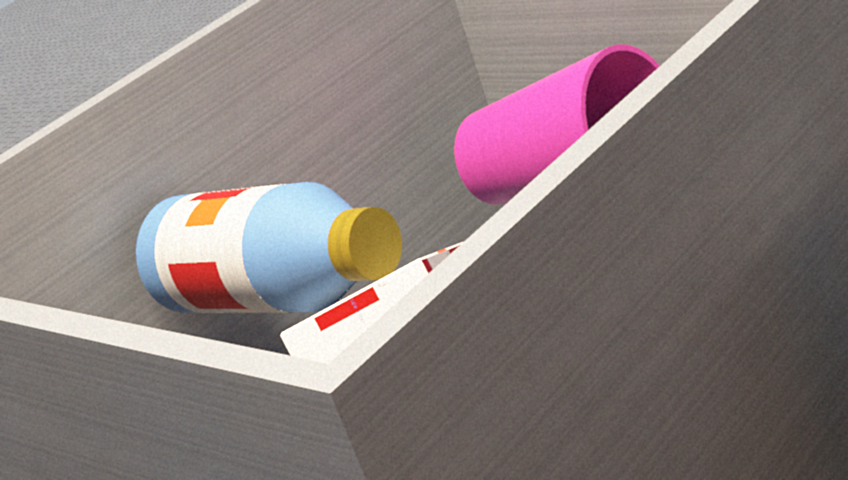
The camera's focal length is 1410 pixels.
From this vantage point, how far off is the bottle at (263, 249) (cm)?

58.4

Say how far the point at (536, 75) is from the bottle at (263, 249). I need it in cm.

27.3

Would you say the point at (180, 33) is behind the point at (809, 316), depth-wise, from the camera's view? (yes/no)

Yes.

How much more remote from the camera is the point at (7, 58) than the point at (733, 388) (cm)?

448.3

